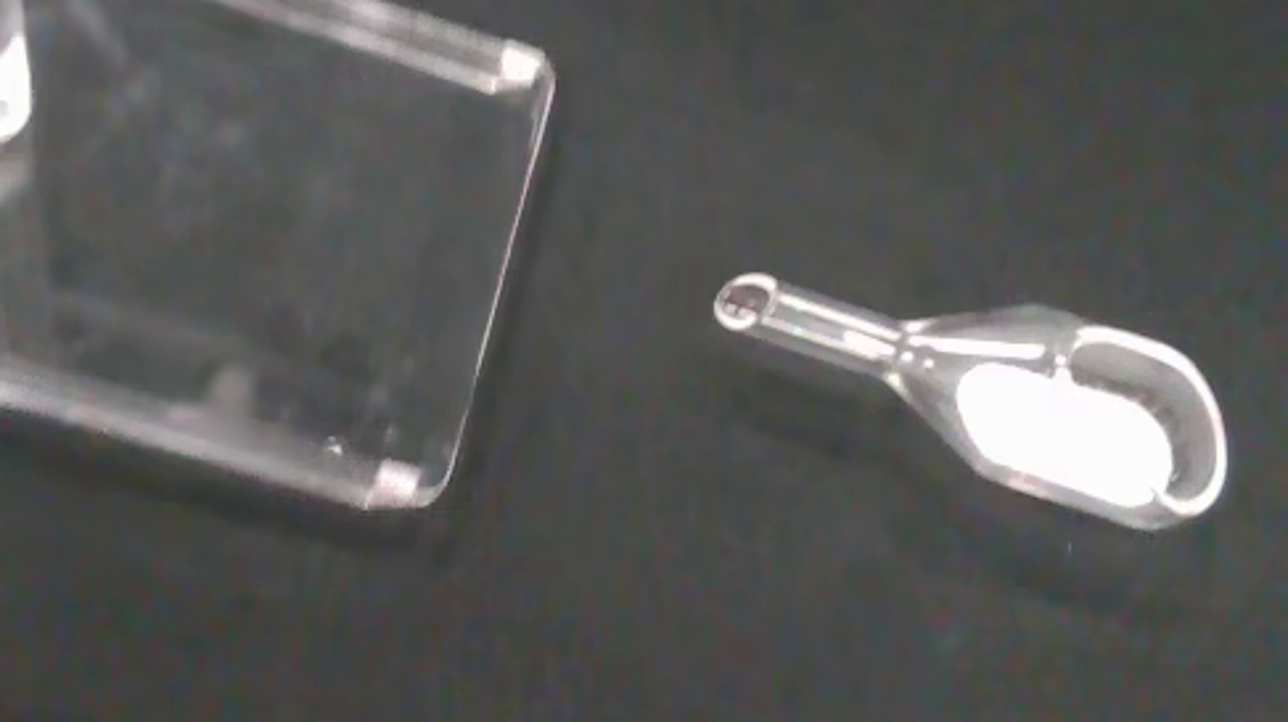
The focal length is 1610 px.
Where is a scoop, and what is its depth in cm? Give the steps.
Position in the image: (1069, 411)
Endpoints: (717, 297), (1225, 460)
Apparent span = √((1225 - 717)² + (460 - 297)²) = 534 px
True span ≈ 10.6 cm
Distance = focal length × true span / apparent span = 1610 × 10.6 / 534 = 32.0 cm
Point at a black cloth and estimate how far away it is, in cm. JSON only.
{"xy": [1059, 14], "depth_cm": 38.0}
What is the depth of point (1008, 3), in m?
0.38
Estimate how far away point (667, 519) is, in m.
0.30
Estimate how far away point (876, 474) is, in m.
0.32
